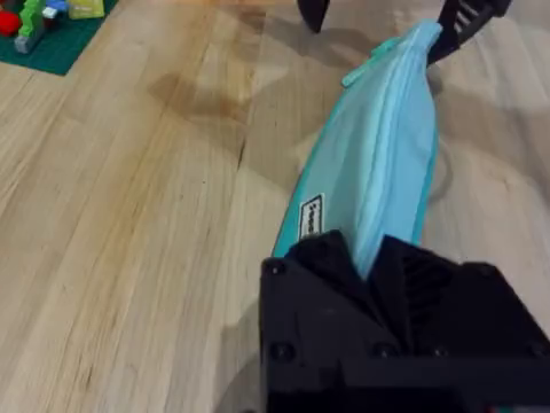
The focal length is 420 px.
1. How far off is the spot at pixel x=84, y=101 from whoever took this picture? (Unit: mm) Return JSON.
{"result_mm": 309}
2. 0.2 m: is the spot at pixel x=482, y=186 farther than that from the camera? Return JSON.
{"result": true}
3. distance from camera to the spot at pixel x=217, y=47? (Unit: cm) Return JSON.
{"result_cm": 37.4}
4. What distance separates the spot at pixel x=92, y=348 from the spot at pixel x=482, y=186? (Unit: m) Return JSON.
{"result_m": 0.298}
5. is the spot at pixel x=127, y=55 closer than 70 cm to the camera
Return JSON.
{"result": true}
